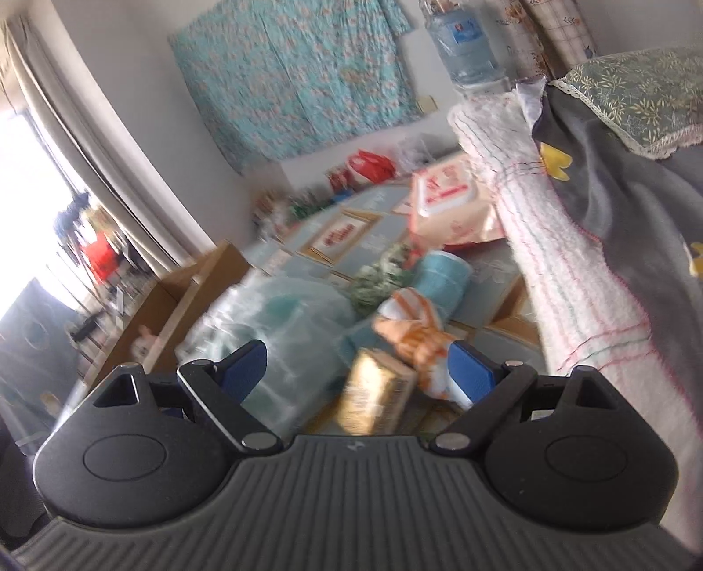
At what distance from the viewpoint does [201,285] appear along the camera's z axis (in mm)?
456

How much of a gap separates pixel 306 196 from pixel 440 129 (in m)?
0.92

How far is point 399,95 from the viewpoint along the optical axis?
162.8cm

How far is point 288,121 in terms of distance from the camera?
1.80 m

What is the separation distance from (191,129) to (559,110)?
200.2 centimetres

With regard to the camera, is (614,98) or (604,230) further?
(614,98)

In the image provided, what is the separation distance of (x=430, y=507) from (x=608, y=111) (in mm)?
526

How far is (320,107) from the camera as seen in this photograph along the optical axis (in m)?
1.73

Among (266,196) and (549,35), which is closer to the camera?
(549,35)

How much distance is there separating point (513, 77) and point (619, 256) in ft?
5.22

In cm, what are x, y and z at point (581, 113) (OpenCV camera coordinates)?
(34.0, -23.8, 37.3)

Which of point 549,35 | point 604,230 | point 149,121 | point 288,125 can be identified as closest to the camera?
point 604,230

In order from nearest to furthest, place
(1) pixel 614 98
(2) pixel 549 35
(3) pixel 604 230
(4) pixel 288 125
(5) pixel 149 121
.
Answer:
(3) pixel 604 230 → (1) pixel 614 98 → (2) pixel 549 35 → (5) pixel 149 121 → (4) pixel 288 125

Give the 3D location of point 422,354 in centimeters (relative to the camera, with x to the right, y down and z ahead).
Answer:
(5.3, 6.8, 26.0)

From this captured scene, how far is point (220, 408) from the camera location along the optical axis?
0.221 ft

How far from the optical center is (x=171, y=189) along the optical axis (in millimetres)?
1525

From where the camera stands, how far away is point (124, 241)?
1.73m

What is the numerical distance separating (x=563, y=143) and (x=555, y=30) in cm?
144.9

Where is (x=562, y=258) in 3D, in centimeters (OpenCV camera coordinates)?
(17.6, -1.0, 24.5)

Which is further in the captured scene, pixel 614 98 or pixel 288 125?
pixel 288 125

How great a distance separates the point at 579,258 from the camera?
0.772 feet

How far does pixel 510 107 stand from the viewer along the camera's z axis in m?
0.47

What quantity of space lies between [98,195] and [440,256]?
1.89 m
